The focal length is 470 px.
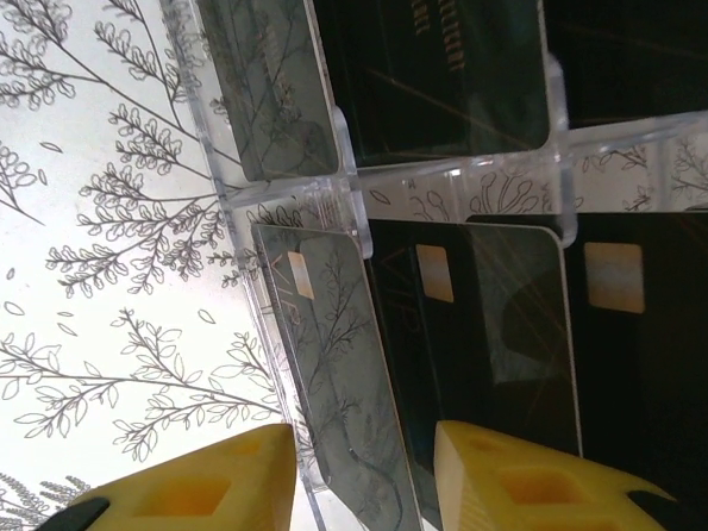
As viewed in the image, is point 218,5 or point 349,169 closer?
point 349,169

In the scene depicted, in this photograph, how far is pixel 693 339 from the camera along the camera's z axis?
63mm

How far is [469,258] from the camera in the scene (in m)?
0.08

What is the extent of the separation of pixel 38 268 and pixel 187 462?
0.08m

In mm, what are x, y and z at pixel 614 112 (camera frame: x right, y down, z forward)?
(35, -21, 61)

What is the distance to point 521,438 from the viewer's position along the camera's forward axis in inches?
3.26

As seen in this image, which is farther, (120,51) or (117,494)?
(120,51)

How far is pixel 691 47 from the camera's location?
0.174ft

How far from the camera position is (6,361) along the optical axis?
0.13 metres

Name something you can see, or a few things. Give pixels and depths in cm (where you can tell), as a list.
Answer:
- dark rectangular credit cards [476,362]: 8.8 cm
- rack [452,177]

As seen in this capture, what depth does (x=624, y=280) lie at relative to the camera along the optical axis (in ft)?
0.23

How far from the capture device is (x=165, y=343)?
133mm

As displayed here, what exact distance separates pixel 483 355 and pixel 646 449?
0.03 m

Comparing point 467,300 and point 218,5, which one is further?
point 218,5

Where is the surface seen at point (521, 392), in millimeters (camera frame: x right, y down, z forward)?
(29, 22, 80)

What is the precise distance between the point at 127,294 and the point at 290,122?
72 millimetres

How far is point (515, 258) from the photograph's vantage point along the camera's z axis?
0.07m

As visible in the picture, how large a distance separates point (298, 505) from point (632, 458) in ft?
0.35
